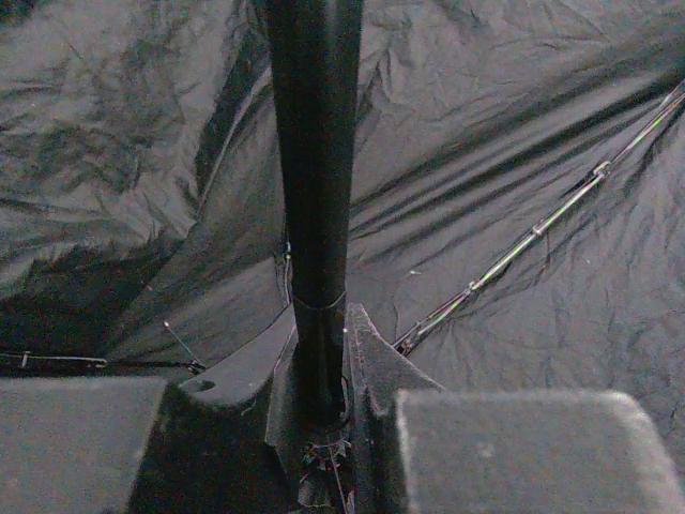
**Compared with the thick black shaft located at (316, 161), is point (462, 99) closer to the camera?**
no

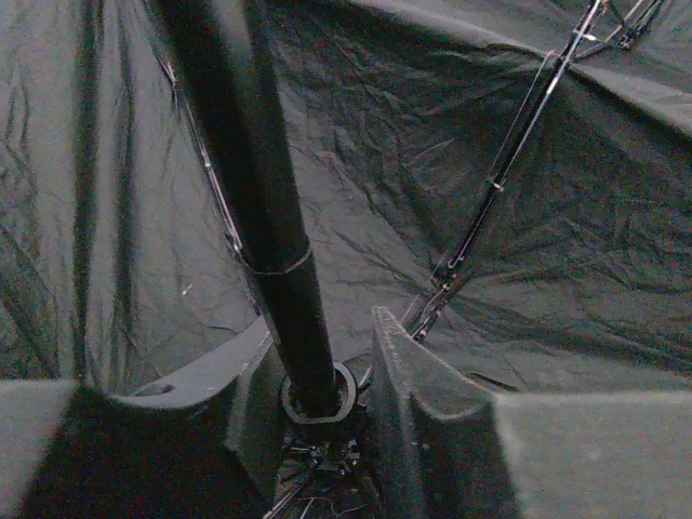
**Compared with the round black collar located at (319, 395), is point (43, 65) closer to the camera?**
no

